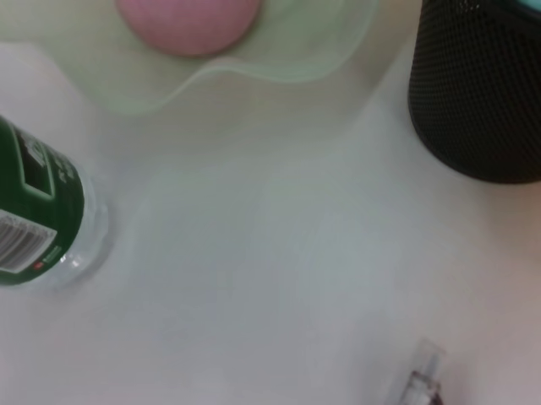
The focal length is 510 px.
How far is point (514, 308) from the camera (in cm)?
19.3
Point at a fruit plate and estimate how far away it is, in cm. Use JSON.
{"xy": [301, 40], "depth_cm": 24.1}
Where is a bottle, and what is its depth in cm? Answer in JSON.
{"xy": [53, 211], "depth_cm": 18.5}
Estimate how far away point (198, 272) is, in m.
0.217
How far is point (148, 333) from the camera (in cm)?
21.3
